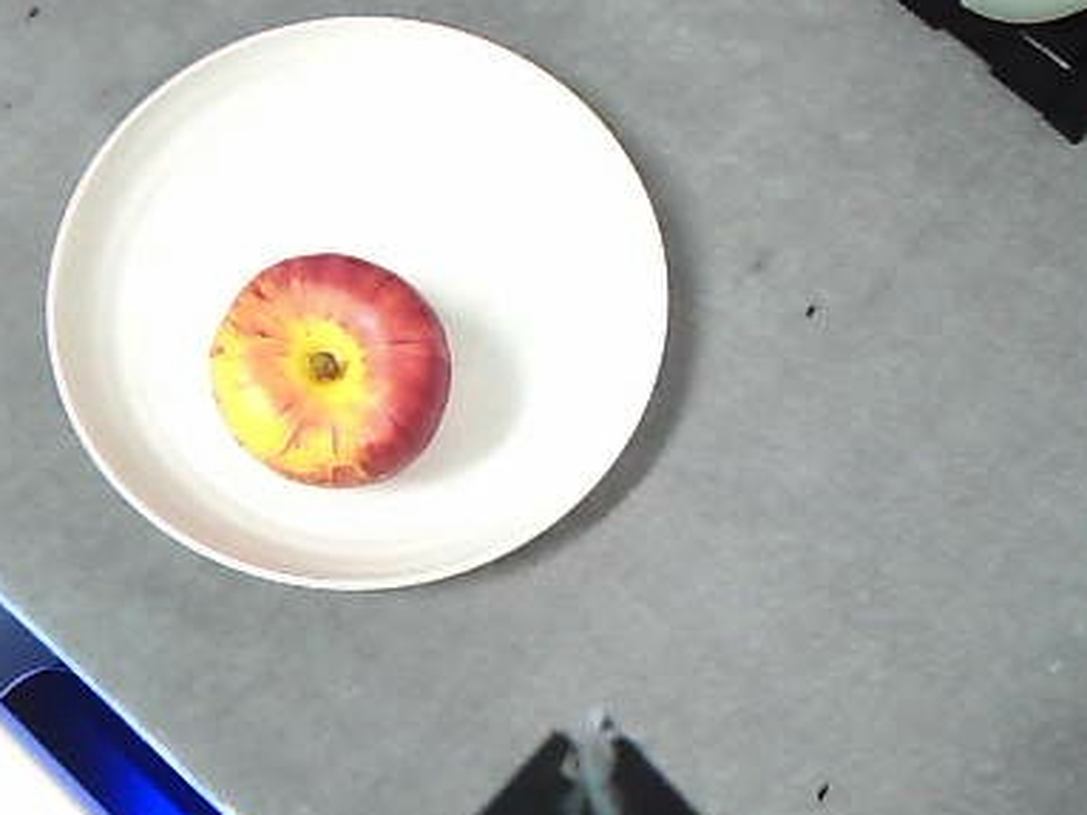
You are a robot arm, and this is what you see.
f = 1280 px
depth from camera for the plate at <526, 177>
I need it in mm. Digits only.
446
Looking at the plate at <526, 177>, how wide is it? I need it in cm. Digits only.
20.1
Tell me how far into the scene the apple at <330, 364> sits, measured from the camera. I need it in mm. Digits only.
374
